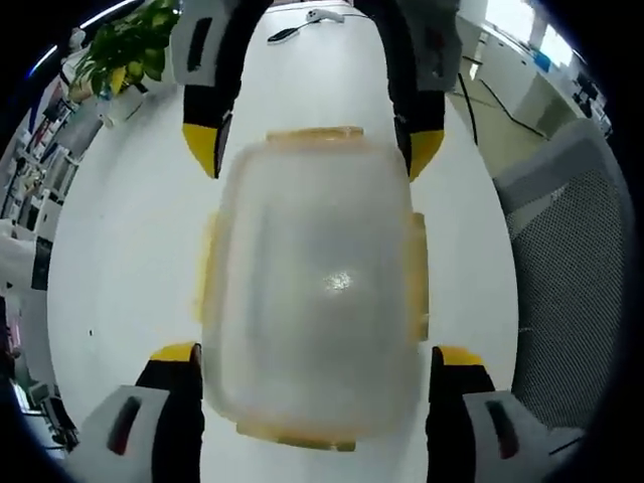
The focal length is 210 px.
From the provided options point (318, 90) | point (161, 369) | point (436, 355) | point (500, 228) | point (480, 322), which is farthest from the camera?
point (318, 90)

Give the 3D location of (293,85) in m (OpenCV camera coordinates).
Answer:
(-0.039, -0.245, 0.248)

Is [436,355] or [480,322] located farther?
[480,322]

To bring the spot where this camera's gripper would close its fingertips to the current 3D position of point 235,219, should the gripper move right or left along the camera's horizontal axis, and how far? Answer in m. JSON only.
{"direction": "left", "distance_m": 0.075}

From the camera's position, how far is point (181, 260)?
0.19m

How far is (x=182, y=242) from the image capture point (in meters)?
0.19

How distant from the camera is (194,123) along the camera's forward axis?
75 mm

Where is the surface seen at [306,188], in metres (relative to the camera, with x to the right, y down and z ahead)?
(-0.012, -0.055, 0.191)

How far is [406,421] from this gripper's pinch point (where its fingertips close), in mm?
123

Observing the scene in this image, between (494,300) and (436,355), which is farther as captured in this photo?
(494,300)

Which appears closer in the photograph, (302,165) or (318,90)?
(302,165)

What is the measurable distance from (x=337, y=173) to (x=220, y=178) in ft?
0.42

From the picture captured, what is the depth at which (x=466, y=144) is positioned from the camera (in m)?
0.19

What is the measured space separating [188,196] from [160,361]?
0.653ft

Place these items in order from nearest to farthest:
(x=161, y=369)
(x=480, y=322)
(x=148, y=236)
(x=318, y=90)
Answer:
(x=161, y=369), (x=480, y=322), (x=148, y=236), (x=318, y=90)

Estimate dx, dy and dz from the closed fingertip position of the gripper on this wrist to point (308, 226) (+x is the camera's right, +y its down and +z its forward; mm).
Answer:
(-7, -69, 55)

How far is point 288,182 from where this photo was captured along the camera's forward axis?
0.20 meters

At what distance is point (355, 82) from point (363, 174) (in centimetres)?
18.2

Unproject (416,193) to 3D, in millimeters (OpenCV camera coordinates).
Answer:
(90, -52, 181)

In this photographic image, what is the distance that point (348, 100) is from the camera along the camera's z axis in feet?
0.74

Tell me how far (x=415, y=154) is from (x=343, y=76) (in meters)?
0.26

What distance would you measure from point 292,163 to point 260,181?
37 millimetres

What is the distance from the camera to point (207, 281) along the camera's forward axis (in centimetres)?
17.5

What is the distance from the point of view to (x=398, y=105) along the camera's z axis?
0.252ft

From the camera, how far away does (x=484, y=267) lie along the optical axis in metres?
0.15

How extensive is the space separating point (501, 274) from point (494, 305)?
32mm

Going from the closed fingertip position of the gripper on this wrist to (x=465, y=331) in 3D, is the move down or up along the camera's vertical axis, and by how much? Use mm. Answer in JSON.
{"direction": "down", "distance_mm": 21}
